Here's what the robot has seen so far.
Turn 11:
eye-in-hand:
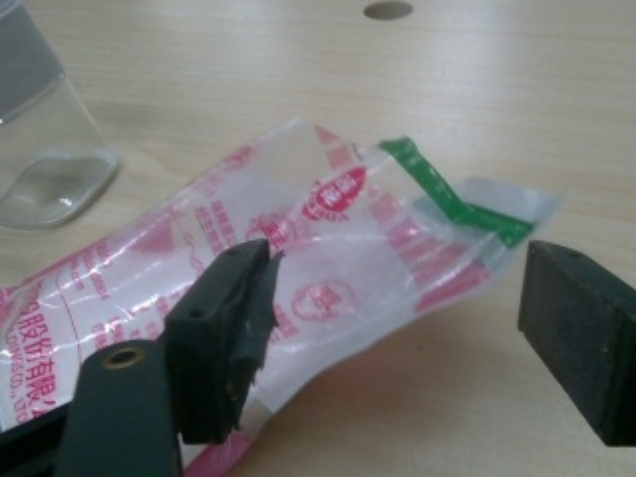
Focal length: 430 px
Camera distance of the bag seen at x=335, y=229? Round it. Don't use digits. sixteen centimetres
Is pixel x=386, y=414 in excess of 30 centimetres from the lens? no
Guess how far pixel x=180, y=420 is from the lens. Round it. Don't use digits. seven centimetres
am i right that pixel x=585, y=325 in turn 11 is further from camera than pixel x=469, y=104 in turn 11 no
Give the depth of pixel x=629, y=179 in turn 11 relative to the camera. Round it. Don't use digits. twenty-three centimetres
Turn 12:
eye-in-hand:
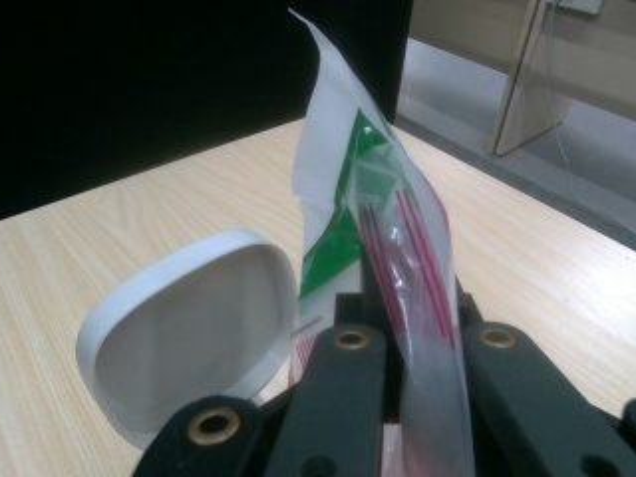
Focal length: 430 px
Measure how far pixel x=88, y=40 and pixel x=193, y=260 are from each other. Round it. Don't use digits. fifty-two centimetres
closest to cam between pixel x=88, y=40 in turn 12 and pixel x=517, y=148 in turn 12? pixel x=88, y=40 in turn 12
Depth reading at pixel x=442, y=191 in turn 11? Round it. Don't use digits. sixteen centimetres
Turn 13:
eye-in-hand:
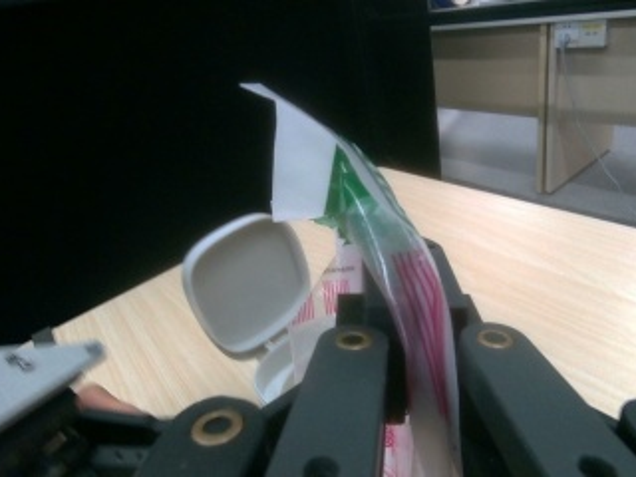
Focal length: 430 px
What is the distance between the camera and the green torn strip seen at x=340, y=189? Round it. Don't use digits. eleven centimetres
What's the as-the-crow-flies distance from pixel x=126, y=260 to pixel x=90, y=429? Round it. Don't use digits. seventy-two centimetres
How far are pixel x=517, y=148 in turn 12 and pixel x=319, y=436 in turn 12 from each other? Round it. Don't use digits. one hundred ninety-six centimetres
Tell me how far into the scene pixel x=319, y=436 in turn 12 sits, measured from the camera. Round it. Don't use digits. five centimetres
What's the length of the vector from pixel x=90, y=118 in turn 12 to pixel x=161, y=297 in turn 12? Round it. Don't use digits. fifty-three centimetres
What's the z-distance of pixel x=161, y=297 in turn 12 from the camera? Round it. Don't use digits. thirteen centimetres
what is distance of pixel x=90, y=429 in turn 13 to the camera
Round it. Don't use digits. twenty-two centimetres
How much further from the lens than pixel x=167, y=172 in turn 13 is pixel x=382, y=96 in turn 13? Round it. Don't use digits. forty-two centimetres
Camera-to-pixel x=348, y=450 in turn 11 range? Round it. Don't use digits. sixteen centimetres
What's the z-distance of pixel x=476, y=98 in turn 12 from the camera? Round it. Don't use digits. two hundred eleven centimetres
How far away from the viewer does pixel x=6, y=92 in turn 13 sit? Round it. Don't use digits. seventy-four centimetres
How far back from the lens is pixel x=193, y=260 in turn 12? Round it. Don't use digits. thirteen centimetres
